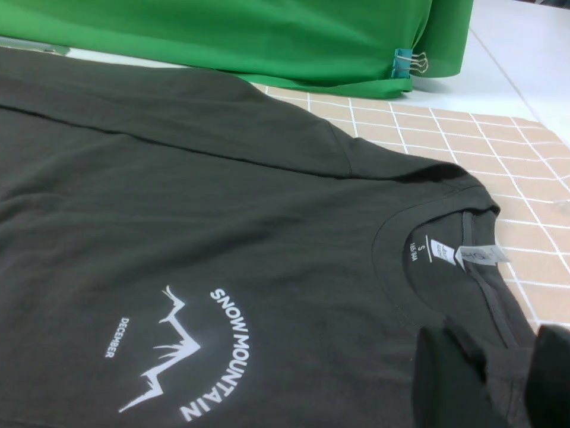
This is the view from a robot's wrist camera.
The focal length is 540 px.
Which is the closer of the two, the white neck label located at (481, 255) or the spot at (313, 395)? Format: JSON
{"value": "spot at (313, 395)"}
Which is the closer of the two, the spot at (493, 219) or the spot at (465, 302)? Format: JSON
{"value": "spot at (465, 302)"}
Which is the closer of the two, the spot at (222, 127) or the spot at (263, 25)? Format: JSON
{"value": "spot at (222, 127)"}
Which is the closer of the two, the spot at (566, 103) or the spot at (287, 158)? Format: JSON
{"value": "spot at (287, 158)"}
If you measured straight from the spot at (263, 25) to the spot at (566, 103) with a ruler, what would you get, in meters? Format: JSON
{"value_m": 0.396}
